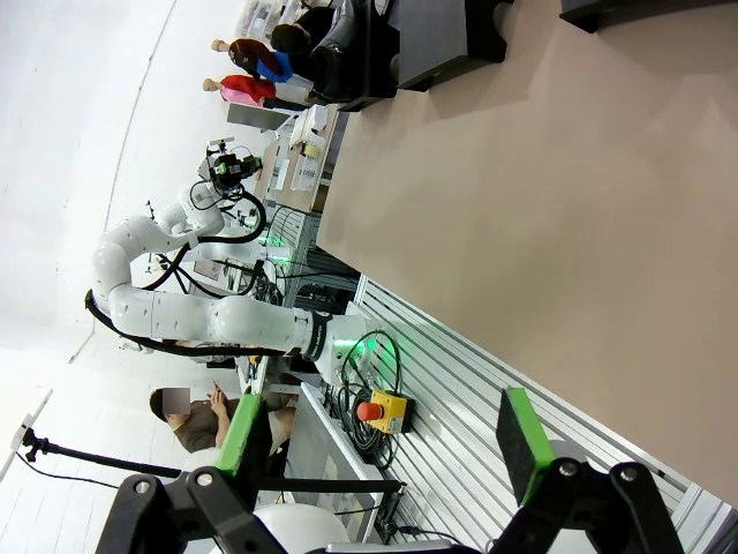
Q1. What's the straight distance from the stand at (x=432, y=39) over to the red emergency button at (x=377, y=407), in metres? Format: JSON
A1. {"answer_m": 0.669}

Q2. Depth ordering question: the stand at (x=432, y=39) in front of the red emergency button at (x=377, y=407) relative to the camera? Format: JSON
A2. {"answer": true}

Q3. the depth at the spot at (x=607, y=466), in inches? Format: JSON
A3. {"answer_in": 15.5}

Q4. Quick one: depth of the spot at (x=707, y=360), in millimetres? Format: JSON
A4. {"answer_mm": 226}

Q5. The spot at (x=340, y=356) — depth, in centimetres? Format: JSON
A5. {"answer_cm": 103.8}

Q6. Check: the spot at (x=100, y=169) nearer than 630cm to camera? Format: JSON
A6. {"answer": true}

